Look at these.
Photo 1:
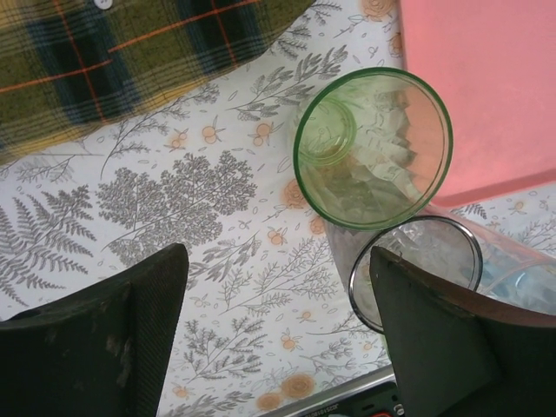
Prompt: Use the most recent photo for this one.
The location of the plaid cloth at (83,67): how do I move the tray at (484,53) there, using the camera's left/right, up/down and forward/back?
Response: 32.5 cm left, then 2.9 cm down, then 4.1 cm back.

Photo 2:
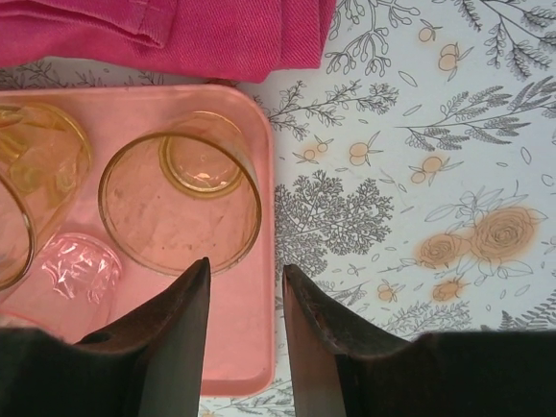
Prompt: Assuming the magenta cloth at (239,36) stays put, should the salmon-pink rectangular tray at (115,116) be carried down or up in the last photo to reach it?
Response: Up.

